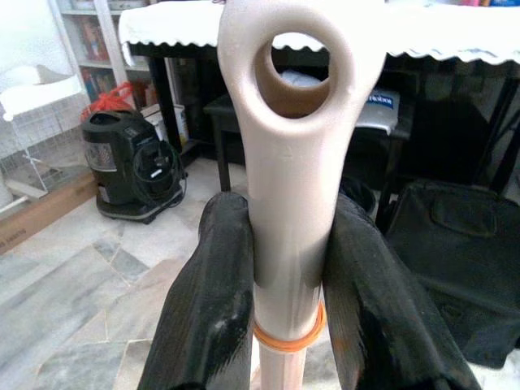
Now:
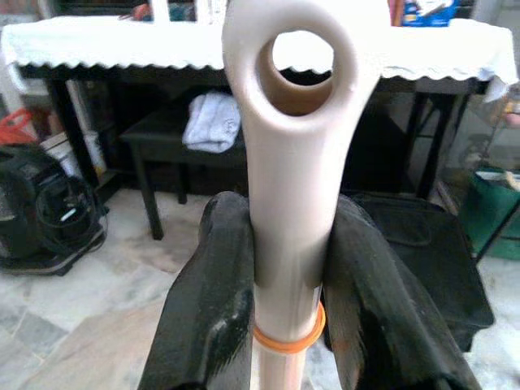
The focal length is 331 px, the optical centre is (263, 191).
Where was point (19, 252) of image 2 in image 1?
[117, 199]
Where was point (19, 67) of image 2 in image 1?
[130, 46]
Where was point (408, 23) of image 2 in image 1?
[498, 2]
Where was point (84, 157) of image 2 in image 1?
[172, 126]
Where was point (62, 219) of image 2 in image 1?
[151, 176]
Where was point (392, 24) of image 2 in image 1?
[479, 5]
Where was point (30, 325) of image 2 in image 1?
[122, 258]
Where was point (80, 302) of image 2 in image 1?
[159, 247]
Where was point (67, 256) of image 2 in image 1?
[153, 208]
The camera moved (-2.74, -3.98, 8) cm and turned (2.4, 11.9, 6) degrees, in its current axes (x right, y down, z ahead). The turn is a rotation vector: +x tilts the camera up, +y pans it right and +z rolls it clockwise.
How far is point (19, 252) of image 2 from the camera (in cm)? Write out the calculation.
Same point in image 1: (117, 199)
Lens distortion: small
Without the rotation = (117, 199) rotated by (-2.4, -11.9, -6) degrees = (27, 236)
Shift in y = 236 - 252 = -16 px
Pixels from centre = 236 - 191 = 45 px
Depth = (focal length * move down - pixels from centre * move ahead) / shift = (331 * (-3.98) - 45 * 8) / (-16) = (-1317.38 - 360) / (-16) = -1677.38 / (-16) = 104.8 cm
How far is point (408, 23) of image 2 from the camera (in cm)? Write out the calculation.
Same point in image 1: (498, 2)
Lens distortion: small
Without the rotation = (498, 2) rotated by (-2.4, -11.9, -6) degrees = (386, 21)
Shift in x = 386 - 408 = -22 px
Pixels from centre = 386 - 263 = 123 px
Depth = (focal length * move right - pixels from centre * move ahead) / shift = (331 * (-2.74) - 123 * 8) / (-22) = (-906.94 - 984) / (-22) = -1890.94 / (-22) = 86.0 cm
